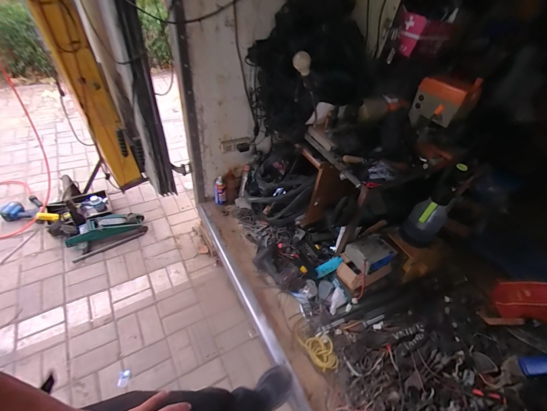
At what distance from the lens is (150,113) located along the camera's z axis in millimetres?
1218

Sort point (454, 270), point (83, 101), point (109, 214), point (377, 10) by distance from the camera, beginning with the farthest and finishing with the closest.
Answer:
point (109, 214), point (454, 270), point (83, 101), point (377, 10)

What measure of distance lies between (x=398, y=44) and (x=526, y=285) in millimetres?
1131

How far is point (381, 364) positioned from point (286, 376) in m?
0.369

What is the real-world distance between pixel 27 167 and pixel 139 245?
1.109 metres

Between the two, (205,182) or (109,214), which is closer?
(205,182)

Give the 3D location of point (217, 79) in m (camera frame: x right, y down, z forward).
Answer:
(-0.226, -0.509, 1.090)

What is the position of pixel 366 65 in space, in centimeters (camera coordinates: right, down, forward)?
(37.4, -55.9, 107.7)

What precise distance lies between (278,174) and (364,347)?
86.5cm

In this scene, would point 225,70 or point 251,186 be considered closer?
point 225,70

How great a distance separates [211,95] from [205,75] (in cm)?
9.3

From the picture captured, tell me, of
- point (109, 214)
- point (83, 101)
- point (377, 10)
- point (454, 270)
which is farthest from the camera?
point (109, 214)

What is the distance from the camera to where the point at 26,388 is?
1.155 feet

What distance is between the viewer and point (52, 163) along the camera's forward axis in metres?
2.002

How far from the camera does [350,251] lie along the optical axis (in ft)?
3.487

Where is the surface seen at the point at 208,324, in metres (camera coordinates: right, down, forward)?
(-0.321, 0.584, 1.327)

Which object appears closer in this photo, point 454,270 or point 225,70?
point 225,70

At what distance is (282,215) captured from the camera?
4.229 ft

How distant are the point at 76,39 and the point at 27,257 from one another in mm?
1218

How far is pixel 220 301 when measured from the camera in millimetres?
1401

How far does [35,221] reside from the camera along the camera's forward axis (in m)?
1.570

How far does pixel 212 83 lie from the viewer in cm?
109.1

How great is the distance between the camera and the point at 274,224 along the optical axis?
4.518 feet
